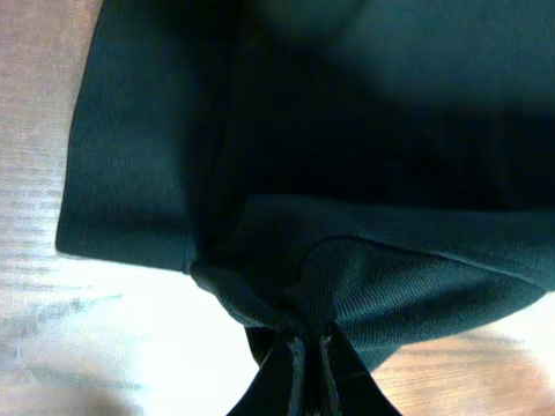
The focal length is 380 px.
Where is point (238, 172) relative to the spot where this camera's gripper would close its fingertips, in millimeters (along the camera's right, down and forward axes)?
(-29, -53, 116)

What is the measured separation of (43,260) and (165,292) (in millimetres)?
64

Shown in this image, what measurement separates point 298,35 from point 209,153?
7.9 centimetres

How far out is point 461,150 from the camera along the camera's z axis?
9.21 inches

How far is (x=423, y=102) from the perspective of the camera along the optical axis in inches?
8.82

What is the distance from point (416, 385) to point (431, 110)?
230 millimetres

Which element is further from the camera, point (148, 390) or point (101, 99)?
point (148, 390)

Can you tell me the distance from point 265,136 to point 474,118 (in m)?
0.14

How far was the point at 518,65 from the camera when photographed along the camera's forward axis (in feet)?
0.75

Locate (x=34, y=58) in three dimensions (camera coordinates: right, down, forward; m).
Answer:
(-0.108, -0.067, 0.177)

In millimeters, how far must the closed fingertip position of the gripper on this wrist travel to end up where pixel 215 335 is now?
164

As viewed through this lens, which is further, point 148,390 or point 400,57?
point 148,390

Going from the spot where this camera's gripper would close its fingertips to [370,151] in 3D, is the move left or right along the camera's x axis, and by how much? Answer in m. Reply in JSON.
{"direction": "right", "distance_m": 0.049}

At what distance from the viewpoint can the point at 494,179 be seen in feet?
0.79

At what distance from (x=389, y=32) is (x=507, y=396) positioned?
0.36 meters

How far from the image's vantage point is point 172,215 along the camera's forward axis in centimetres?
21.0

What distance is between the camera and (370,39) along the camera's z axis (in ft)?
0.68

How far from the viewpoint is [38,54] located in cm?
17.7

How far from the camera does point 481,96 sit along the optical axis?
9.01 inches

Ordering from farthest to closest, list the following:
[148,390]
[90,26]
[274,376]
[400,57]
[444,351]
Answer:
[444,351] → [148,390] → [400,57] → [90,26] → [274,376]

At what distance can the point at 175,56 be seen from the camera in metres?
0.19

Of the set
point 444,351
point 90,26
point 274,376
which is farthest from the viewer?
point 444,351

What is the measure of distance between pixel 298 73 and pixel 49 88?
12.1 centimetres

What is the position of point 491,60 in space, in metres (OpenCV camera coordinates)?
(0.136, -0.093, 0.224)

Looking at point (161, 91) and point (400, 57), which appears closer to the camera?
point (161, 91)

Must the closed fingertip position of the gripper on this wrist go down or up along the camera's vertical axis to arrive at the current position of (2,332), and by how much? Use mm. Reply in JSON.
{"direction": "down", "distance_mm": 32}

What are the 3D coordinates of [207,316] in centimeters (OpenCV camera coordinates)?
(-4.3, 6.7, 23.8)
